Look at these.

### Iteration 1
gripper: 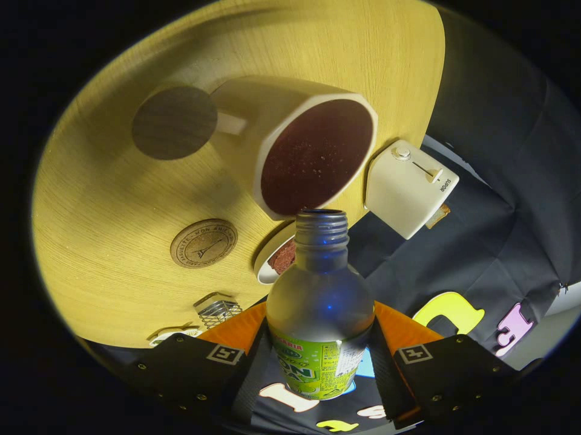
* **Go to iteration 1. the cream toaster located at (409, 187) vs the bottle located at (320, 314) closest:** The bottle.

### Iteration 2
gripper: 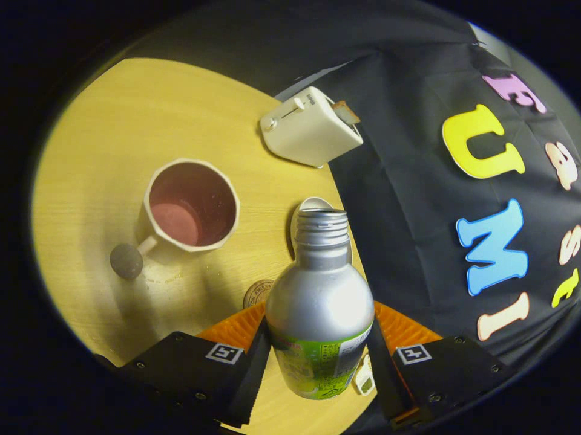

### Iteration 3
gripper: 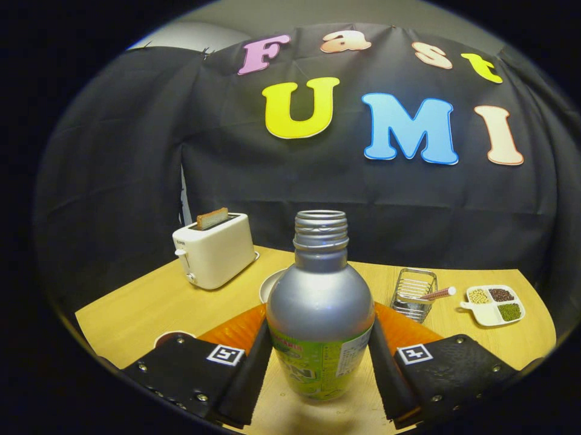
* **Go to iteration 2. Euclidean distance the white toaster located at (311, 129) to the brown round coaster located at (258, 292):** 34cm.
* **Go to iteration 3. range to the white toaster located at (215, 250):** 47cm.
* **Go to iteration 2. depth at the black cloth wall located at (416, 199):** 58cm.
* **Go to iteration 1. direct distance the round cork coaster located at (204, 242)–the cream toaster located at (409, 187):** 33cm.
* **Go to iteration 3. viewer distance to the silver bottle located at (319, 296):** 9cm.
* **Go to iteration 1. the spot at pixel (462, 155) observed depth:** 61cm.
